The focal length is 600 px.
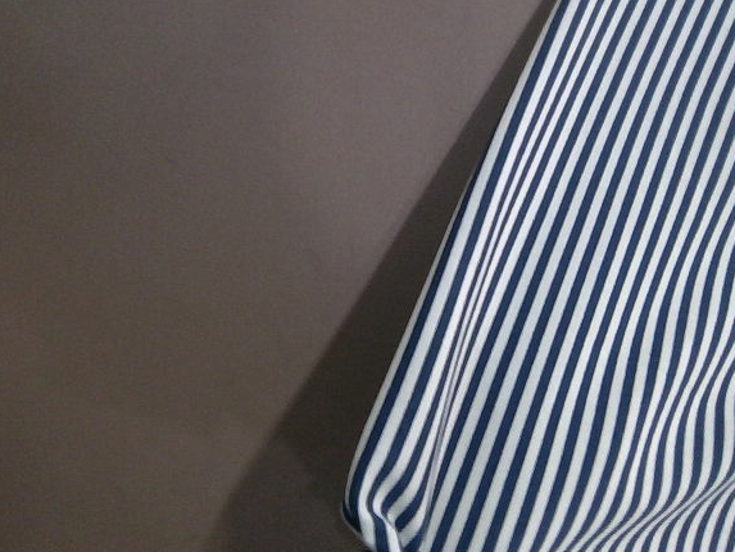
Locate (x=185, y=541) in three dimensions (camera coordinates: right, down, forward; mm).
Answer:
(-60, 88, 197)

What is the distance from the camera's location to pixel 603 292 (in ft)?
0.690

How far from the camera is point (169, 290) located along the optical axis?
200 mm

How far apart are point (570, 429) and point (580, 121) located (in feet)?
0.351

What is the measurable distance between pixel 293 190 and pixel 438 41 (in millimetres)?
74

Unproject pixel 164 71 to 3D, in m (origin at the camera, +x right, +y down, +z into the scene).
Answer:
(-0.070, -0.071, 0.204)

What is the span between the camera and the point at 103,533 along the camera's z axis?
19.5 cm

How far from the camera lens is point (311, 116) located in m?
0.206

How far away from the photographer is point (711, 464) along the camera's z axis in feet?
0.708

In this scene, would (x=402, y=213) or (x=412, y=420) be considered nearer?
(x=412, y=420)

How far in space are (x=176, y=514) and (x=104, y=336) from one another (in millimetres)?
63

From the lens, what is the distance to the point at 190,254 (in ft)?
0.661

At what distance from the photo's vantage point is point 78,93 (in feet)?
0.661

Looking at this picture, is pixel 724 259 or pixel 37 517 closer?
pixel 37 517

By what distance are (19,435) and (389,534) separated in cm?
12.5

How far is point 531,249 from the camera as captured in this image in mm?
208

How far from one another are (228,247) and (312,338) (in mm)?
42

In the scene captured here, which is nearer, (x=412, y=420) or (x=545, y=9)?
(x=412, y=420)

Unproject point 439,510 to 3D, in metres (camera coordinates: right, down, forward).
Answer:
(0.024, 0.078, 0.199)

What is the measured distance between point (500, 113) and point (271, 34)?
8.5 cm

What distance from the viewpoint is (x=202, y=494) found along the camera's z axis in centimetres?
19.8
